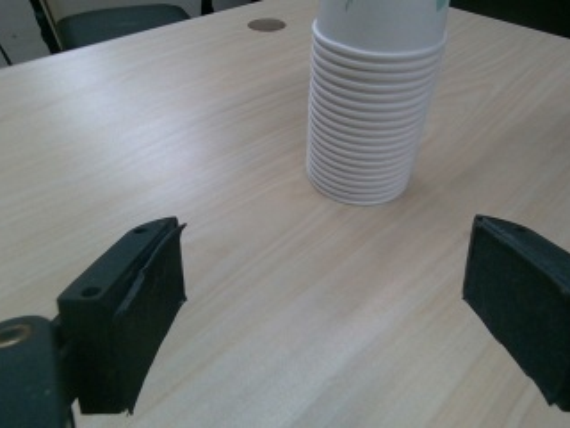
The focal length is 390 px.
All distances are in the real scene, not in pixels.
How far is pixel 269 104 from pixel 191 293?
0.674 ft

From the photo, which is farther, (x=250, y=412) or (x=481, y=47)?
(x=481, y=47)

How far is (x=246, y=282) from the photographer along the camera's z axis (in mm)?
211

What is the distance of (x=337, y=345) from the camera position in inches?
7.32

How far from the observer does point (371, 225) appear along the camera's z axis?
0.794 feet

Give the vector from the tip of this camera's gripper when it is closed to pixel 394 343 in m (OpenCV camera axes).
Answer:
(0.043, 0.055, 0.073)

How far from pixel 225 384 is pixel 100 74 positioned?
351 mm

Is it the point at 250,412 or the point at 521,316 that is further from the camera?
the point at 250,412

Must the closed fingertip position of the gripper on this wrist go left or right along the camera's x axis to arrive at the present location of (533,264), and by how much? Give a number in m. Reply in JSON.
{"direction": "right", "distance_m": 0.037}

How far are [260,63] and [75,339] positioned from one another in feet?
1.291

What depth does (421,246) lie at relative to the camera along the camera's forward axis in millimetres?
230

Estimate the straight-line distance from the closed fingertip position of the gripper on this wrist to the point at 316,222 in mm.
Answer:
131

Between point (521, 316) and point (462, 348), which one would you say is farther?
point (462, 348)

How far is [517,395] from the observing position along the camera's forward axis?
16.9cm

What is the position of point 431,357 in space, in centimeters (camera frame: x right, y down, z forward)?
(6.9, 6.8, 18.2)

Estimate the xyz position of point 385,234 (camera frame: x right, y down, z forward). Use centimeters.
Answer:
(6.2, 1.3, 23.7)

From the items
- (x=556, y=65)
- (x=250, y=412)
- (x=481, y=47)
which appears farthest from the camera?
(x=481, y=47)

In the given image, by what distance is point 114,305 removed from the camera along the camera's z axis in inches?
2.60

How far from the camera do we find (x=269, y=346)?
0.609ft

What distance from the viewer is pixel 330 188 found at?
0.254 metres

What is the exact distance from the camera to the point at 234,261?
0.222m

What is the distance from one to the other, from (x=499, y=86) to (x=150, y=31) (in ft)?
1.330

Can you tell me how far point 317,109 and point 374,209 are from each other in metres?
0.075

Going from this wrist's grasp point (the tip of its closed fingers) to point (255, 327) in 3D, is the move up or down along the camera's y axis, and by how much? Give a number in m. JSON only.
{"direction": "down", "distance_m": 0.049}

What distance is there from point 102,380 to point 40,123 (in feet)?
1.087

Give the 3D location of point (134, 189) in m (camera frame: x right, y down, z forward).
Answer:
(-0.104, -0.017, 0.266)

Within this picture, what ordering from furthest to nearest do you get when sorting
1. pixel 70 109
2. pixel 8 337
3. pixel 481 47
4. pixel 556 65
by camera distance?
pixel 481 47, pixel 556 65, pixel 70 109, pixel 8 337
